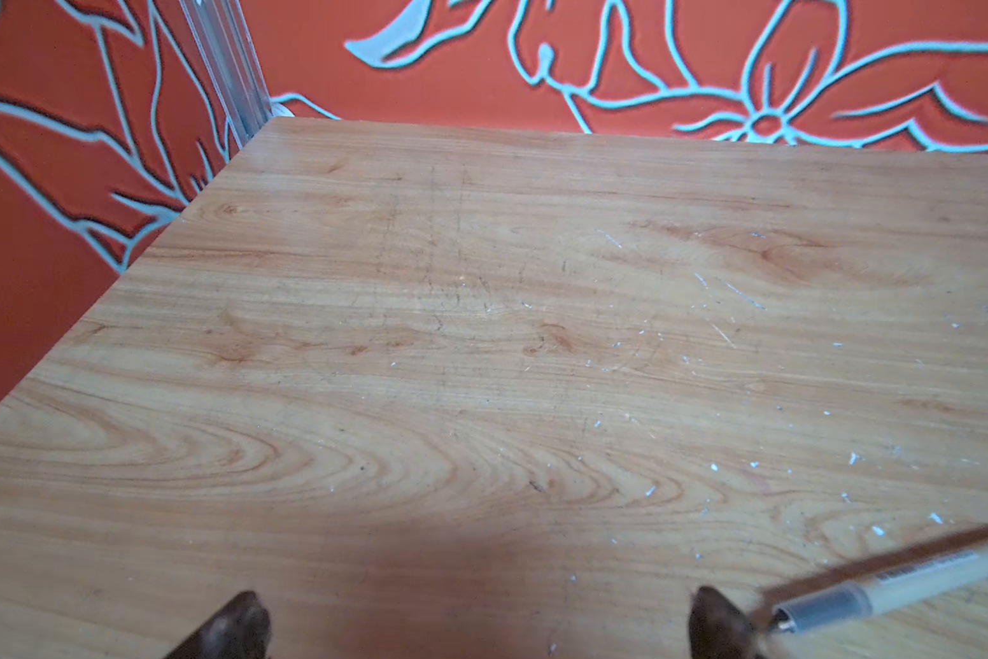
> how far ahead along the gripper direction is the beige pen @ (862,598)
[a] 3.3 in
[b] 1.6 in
b
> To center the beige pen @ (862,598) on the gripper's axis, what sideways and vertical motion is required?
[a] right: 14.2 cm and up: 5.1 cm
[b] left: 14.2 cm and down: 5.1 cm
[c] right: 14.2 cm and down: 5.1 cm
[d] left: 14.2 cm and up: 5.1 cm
c
